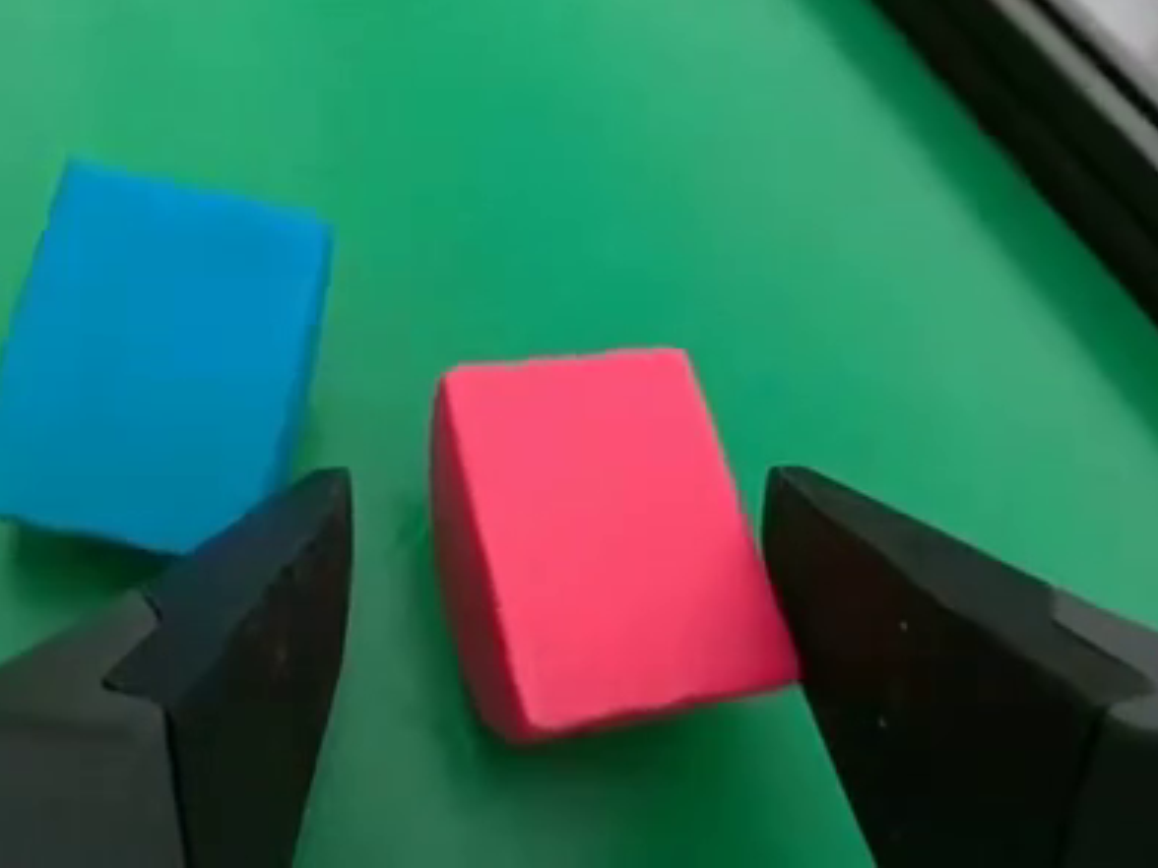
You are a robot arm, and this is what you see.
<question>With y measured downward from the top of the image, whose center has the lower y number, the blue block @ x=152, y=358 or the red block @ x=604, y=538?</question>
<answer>the blue block</answer>
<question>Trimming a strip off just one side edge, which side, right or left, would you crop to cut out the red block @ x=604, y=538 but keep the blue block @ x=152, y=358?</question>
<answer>right</answer>
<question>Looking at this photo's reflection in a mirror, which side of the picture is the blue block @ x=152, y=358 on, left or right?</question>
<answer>right</answer>
